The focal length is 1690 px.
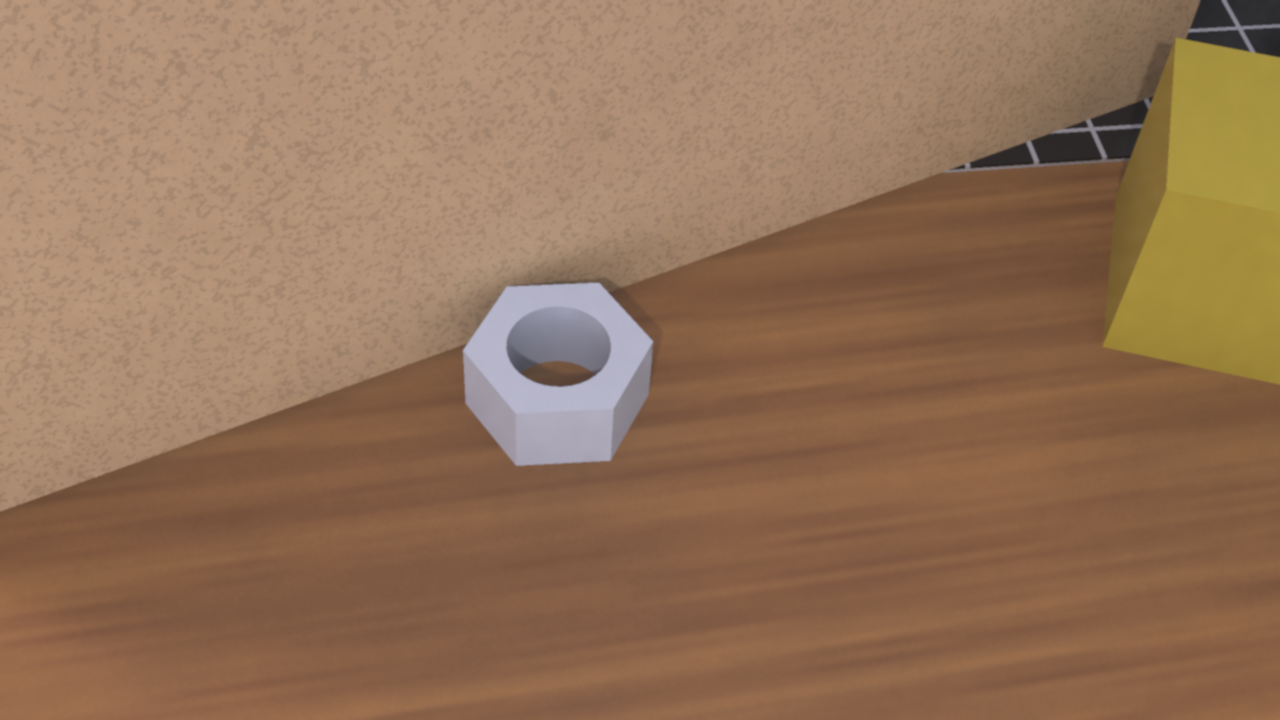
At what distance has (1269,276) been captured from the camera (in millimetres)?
331

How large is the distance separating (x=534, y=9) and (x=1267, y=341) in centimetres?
16.6

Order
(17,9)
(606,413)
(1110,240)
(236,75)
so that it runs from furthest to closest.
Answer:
(1110,240), (606,413), (236,75), (17,9)

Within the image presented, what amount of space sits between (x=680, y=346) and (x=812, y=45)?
2.65 inches

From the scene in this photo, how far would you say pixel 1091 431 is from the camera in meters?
0.34

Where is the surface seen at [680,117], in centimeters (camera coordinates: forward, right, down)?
(32.8, 0.8, -4.7)

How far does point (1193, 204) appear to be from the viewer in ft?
1.06

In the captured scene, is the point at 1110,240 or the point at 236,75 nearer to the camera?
the point at 236,75

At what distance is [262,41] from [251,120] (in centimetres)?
1.6

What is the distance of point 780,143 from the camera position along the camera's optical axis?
1.146 ft

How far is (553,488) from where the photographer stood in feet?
1.07

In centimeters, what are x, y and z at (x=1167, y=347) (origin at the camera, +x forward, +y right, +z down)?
(35.2, 11.0, -0.3)

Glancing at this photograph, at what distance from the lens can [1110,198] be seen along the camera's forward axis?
38.6cm

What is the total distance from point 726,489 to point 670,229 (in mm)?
59

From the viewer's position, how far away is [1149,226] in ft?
1.09

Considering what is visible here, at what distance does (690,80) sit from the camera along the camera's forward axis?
32.2 cm

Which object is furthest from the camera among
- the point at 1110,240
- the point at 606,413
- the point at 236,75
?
the point at 1110,240

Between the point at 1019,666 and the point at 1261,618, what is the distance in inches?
1.92

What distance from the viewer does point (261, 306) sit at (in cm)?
30.9

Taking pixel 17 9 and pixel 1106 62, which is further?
pixel 1106 62

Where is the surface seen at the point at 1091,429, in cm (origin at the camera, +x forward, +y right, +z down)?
(34.3, 9.2, 1.4)

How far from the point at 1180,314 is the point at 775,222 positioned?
87mm
